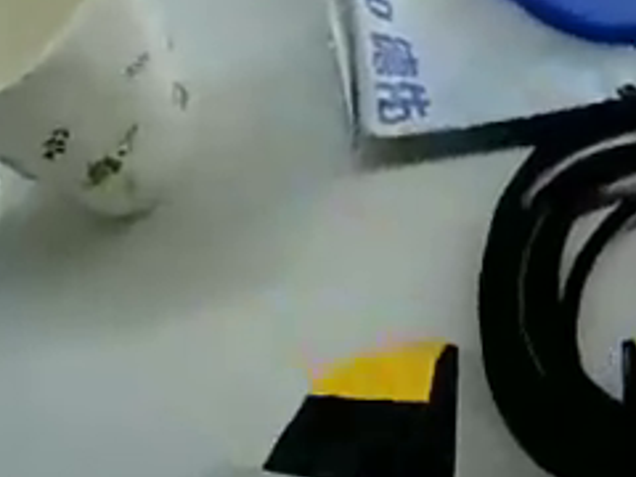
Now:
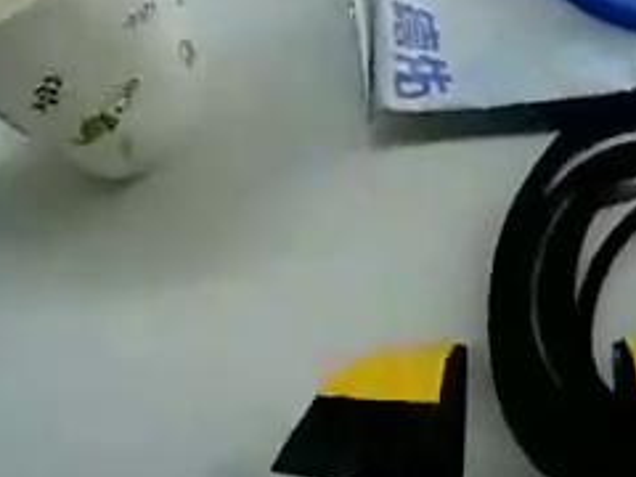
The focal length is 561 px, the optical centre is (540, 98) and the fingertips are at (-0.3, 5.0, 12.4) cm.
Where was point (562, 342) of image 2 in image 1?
[549, 344]
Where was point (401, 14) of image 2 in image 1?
[379, 44]
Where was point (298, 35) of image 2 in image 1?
[282, 69]
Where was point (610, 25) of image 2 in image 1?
[581, 39]
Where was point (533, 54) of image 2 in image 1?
[508, 73]
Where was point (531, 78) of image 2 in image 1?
[507, 96]
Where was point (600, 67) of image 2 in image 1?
[572, 81]
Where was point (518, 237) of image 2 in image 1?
[502, 248]
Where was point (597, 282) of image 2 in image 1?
[578, 287]
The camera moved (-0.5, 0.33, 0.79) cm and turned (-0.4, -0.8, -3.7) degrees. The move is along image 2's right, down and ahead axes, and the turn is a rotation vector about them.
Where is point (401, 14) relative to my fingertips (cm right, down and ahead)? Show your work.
In image 1: (379, 44)
Lens distortion: small
Corrected for the turn = (379, 44) rotated by (0.4, 0.8, 3.7) degrees = (391, 30)
Shift in y = 30 - 14 = 16 px
Pixels from centre = 30 - 98 = -68 px
Depth = (focal length * move down - pixels from centre * move ahead) / shift = (561 * 0.33 - (-68) * 0.79) / 16 = (185.13 - (-53.72)) / 16 = 238.85 / 16 = 14.9 cm
Right of the camera = (x - centre x) * depth / focal length = (401 - 540) * 14.9 / 561 = -3.7 cm
Down from the camera = (y - centre y) * depth / focal length = (14 - 98) * 14.9 / 561 = -2.2 cm
From the fingertips = (right, down, depth) - fingertips = (-3.7, -2.2, 14.9) - (-0.3, 5.0, 12.4) = (-3.4, -7.2, 2.5) cm
Between the fingers? no
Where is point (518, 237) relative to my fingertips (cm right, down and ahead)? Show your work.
In image 1: (502, 248)
Lens distortion: small
Corrected for the turn = (502, 248) rotated by (0.4, 0.8, 3.7) degrees = (500, 241)
Shift in x = 500 - 518 = -18 px
Pixels from centre = 500 - 540 = -40 px
Depth = (focal length * move right - pixels from centre * move ahead) / shift = (561 * (-0.5) - (-40) * 0.79) / (-18) = (-280.5 - (-31.6)) / (-18) = -248.9 / (-18) = 13.8 cm
Right of the camera = (x - centre x) * depth / focal length = (518 - 540) * 13.8 / 561 = -0.5 cm
Down from the camera = (y - centre y) * depth / focal length = (237 - 98) * 13.8 / 561 = 3.4 cm
From the fingertips = (right, down, depth) - fingertips = (-0.5, 3.4, 13.8) - (-0.3, 5.0, 12.4) = (-0.2, -1.6, 1.4) cm
Between the fingers? maybe
